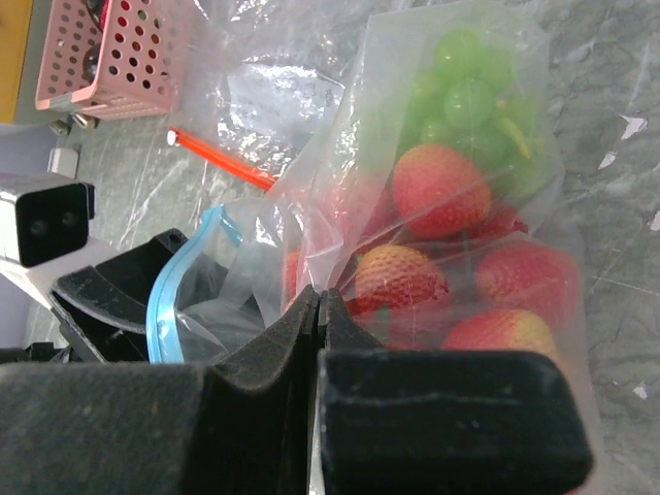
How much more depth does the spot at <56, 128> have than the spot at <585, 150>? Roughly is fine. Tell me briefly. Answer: 468 mm more distance.
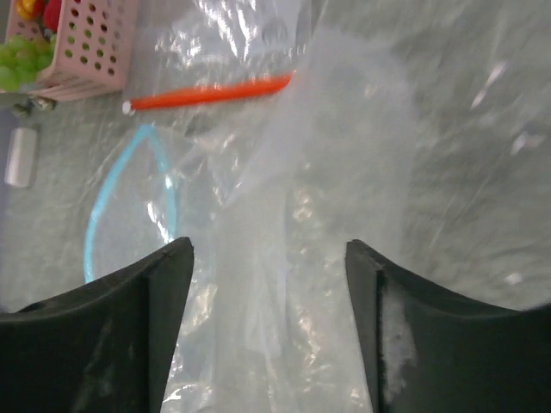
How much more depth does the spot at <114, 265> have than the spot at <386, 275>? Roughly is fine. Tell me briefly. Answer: 301 mm more distance.
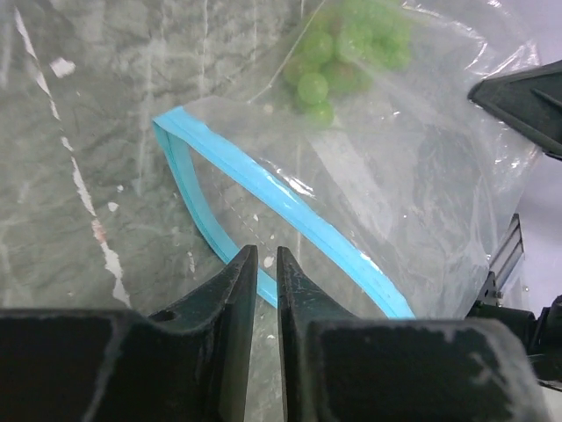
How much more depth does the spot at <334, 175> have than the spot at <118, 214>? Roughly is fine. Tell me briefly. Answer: 89 mm more distance.
